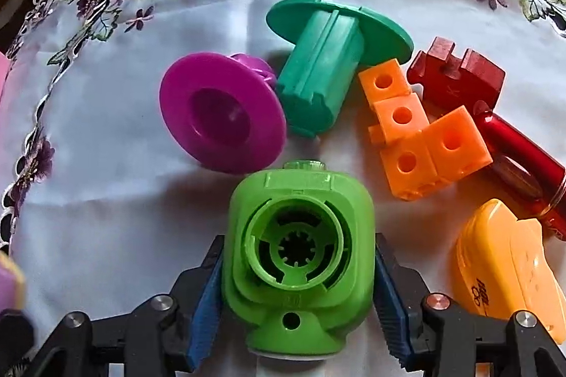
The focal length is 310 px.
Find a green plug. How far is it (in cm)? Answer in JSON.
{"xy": [300, 235], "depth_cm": 8.9}
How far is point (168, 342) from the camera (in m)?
0.063
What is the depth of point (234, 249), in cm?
8.9
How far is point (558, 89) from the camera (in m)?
0.135
